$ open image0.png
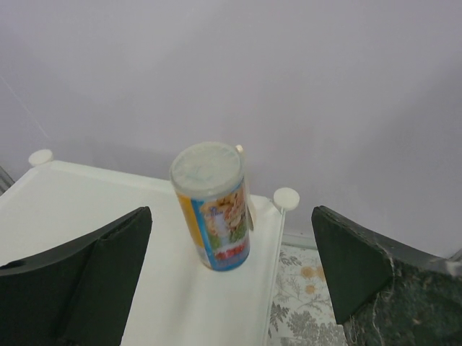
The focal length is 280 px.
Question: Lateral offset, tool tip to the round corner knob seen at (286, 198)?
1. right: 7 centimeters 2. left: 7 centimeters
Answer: 1

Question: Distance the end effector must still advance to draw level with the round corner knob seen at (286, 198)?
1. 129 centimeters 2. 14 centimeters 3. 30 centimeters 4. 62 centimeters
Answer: 2

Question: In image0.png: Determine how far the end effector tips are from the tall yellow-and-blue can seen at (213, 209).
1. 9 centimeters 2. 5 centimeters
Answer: 1

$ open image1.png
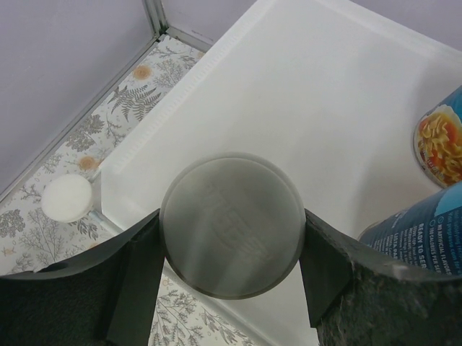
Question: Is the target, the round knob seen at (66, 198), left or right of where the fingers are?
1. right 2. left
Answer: 2

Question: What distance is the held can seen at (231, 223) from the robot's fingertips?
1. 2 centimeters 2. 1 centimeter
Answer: 1

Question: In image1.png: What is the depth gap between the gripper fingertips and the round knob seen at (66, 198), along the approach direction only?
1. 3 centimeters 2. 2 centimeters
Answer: 1

